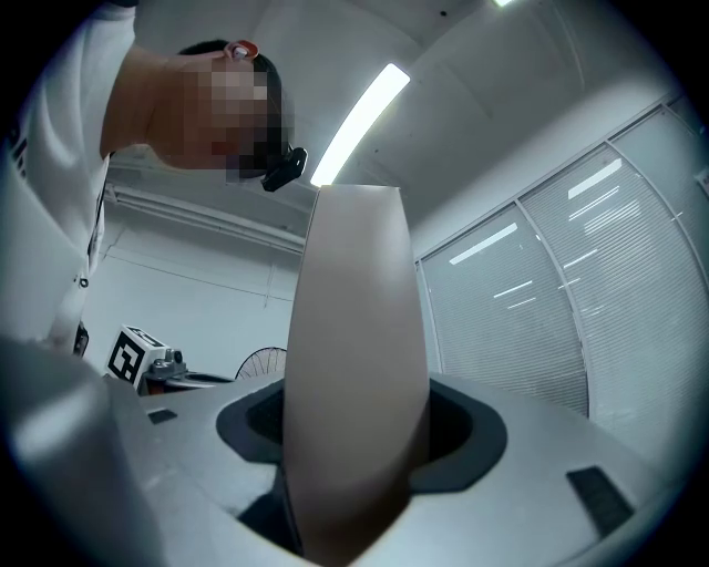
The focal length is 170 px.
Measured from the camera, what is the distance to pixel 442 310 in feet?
4.87

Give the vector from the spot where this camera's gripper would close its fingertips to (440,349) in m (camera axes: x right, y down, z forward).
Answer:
(0.783, 0.548, 1.293)

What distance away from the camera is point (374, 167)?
6.808 feet

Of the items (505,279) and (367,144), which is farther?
(367,144)

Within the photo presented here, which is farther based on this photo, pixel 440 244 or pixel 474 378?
pixel 440 244

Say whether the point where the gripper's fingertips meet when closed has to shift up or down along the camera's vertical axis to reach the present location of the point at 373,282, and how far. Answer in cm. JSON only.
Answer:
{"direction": "up", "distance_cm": 5.4}

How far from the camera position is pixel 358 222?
10.5 cm

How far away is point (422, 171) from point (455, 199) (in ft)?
2.75

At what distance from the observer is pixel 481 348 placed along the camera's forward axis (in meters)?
1.09

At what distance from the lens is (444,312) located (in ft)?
4.79

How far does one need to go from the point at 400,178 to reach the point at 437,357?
241.4cm

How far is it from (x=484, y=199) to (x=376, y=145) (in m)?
1.51

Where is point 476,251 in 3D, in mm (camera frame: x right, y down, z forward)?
(1077, -293, 1296)

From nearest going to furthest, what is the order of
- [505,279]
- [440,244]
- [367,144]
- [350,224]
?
1. [350,224]
2. [505,279]
3. [440,244]
4. [367,144]

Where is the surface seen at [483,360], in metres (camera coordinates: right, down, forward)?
(0.989, 0.592, 1.053)

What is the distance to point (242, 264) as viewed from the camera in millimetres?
2070

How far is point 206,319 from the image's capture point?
1584 mm

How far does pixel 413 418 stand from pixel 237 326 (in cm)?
230.5

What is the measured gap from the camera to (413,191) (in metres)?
2.13

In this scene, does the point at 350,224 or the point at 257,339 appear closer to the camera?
the point at 350,224

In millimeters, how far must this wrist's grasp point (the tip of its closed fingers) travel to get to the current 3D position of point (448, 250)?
1772

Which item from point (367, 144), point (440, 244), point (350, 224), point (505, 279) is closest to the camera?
point (350, 224)

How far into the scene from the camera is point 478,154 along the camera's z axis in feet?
4.38

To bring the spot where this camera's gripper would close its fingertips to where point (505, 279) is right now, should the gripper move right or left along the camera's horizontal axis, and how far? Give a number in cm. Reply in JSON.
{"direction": "right", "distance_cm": 116.5}

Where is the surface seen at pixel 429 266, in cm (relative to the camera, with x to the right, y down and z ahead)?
(79.0, -19.8, 172.7)

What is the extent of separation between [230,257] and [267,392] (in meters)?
2.63

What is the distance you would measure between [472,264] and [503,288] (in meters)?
0.36
